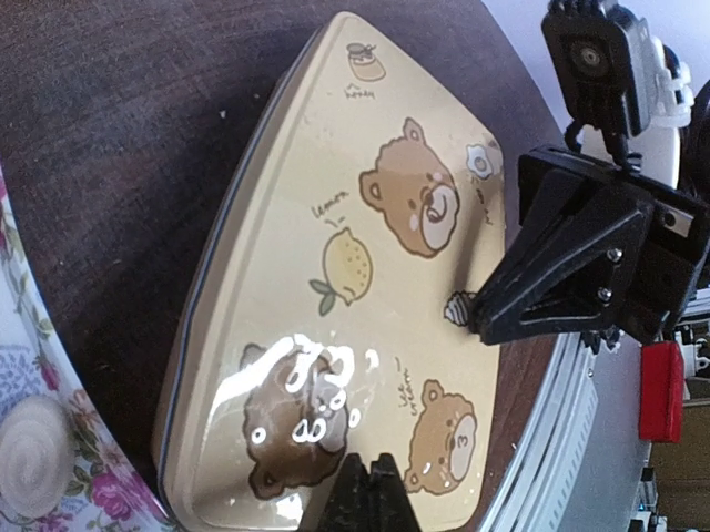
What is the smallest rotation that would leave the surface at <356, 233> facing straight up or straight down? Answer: 3 degrees
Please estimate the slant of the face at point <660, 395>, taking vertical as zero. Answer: 4 degrees
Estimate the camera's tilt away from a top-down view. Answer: 39 degrees
